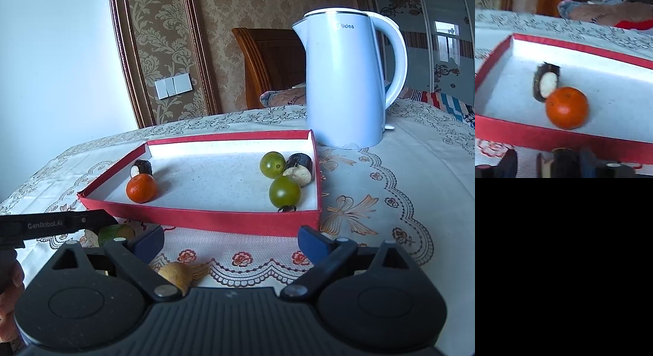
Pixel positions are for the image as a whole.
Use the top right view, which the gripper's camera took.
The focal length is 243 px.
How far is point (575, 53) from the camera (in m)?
0.350
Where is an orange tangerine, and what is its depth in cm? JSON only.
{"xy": [566, 107], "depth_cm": 22.1}
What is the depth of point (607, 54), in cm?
35.0
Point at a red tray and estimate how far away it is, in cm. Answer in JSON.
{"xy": [493, 123], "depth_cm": 18.3}
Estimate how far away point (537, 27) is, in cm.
49.8
